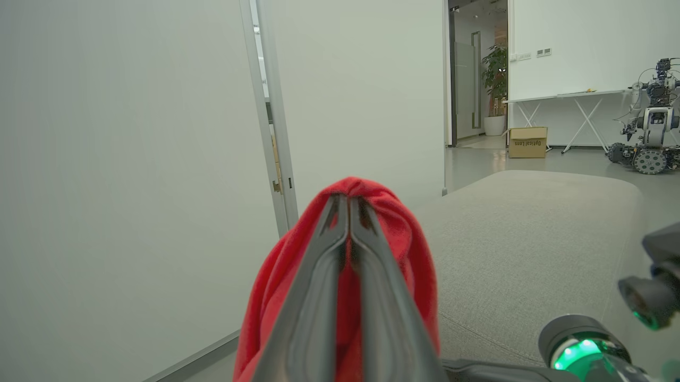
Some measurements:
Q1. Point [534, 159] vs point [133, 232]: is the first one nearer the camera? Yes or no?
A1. No.

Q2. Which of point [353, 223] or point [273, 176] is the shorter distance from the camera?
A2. point [353, 223]

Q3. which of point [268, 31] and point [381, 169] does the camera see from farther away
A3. point [381, 169]

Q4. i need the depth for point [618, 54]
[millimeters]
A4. 2566

